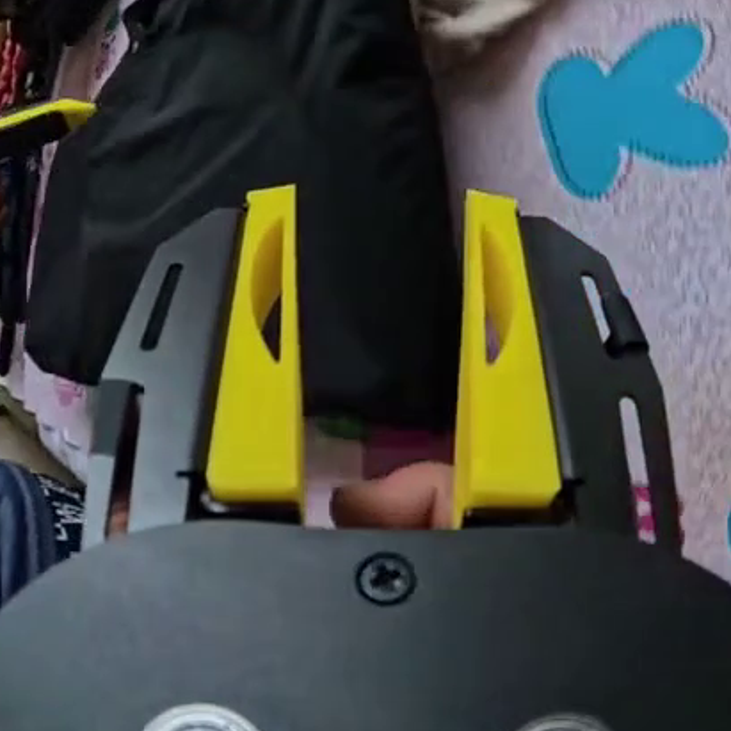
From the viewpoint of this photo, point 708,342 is twenty-two centimetres away.
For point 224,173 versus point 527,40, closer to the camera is point 527,40.
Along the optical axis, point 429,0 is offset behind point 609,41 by five centimetres.
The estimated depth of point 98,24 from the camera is seventy-nine centimetres.
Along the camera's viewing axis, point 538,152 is twenty-seven centimetres out.
